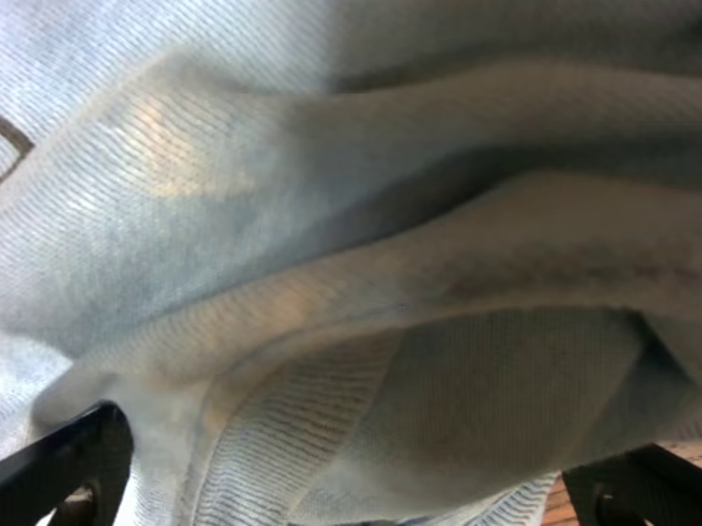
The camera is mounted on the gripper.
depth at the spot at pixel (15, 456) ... 70 millimetres.
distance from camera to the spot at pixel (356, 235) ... 87 millimetres.
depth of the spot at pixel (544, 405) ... 82 millimetres.
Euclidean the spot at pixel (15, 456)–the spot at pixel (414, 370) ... 64 millimetres.
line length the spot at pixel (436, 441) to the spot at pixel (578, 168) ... 53 millimetres.
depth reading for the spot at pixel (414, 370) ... 85 millimetres.
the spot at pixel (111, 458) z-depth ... 88 millimetres.
